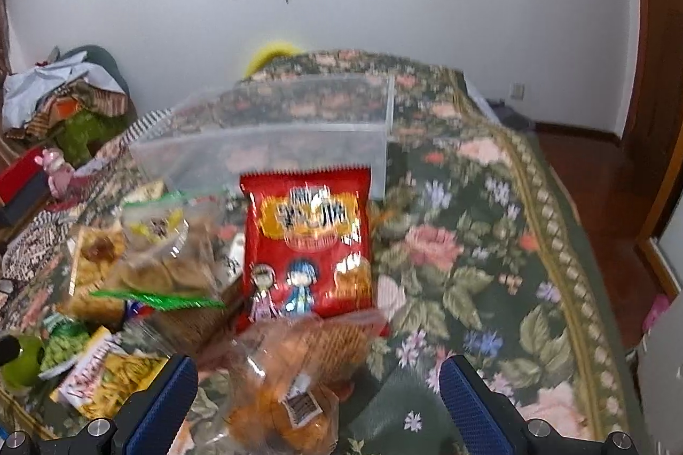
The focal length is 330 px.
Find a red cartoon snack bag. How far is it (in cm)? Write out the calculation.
Pixel: (306, 221)
Opposite edges: (245, 249), (369, 247)
Size in the image = sqrt((369 - 245)^2 + (249 - 247)^2) = 124 px
Real size ≈ 7.8 cm
Distance from the camera = focal length * real size / size in the image = 330 * 7.8 / 124 = 20.8 cm
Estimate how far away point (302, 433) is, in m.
0.134
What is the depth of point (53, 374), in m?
0.177
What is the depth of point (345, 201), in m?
0.210
